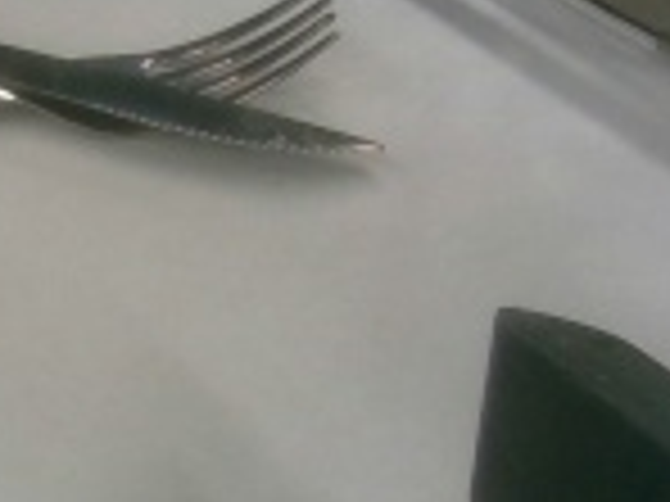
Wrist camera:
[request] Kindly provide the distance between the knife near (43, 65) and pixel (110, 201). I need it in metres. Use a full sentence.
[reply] The distance of the knife near (43, 65) from pixel (110, 201) is about 0.04 m.
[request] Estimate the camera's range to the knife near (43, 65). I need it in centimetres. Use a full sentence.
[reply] The knife near (43, 65) is at a depth of 20 cm.
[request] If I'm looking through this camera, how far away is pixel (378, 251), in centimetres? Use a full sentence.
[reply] Pixel (378, 251) appears at a camera distance of 19 cm.
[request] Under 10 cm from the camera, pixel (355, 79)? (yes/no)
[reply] No.
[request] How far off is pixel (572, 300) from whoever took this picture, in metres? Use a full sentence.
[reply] Pixel (572, 300) lies at roughly 0.19 m from the camera.
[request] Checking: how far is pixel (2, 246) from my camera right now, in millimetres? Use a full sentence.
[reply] The camera sees pixel (2, 246) at a depth of 188 mm.
